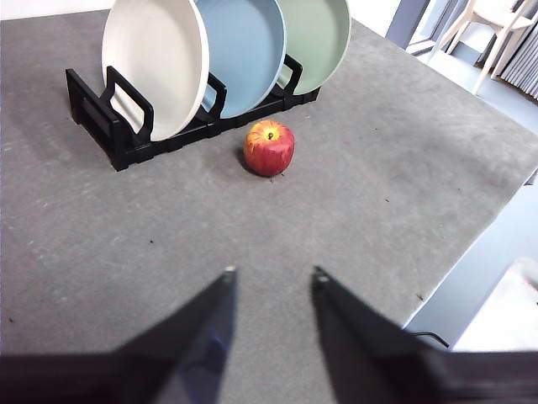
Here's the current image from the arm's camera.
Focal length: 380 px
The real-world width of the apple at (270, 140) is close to 0.07 metres.
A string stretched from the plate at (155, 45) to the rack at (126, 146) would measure 0.14 metres.
